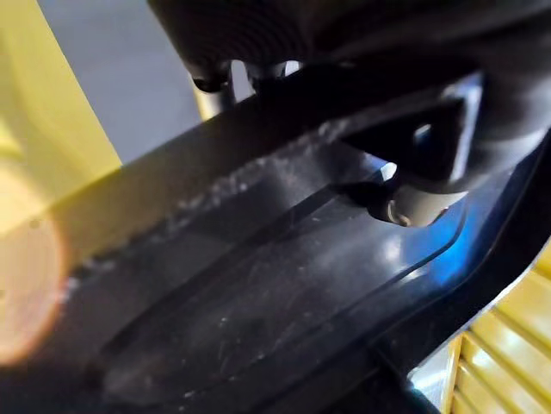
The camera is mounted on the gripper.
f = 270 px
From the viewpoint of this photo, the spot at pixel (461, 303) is 167 millimetres away.
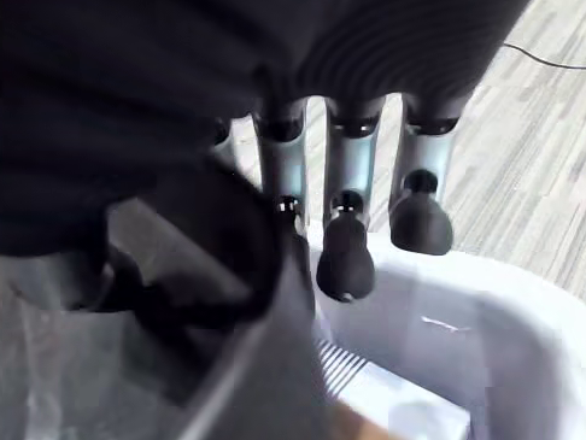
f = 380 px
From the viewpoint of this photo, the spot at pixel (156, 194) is 110 millimetres away.
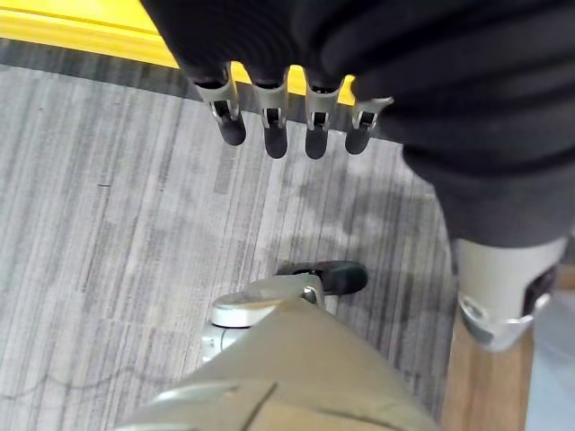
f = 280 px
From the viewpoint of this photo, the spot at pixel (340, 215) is 598 millimetres away.
